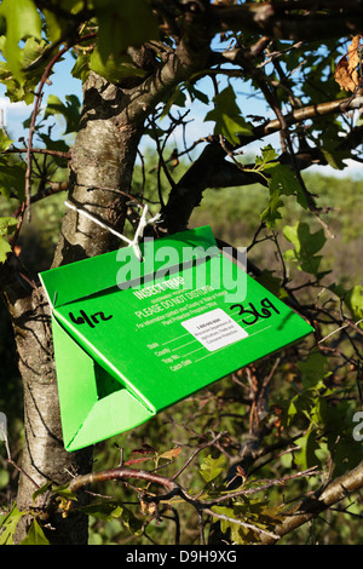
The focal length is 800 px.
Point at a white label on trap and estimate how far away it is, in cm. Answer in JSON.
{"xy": [214, 329], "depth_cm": 70.9}
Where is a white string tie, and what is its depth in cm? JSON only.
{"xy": [116, 233], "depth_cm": 72.8}
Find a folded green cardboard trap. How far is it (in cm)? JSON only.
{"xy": [154, 331], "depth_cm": 68.2}
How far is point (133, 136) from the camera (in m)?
0.778
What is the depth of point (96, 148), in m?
0.780
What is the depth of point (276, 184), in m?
0.779
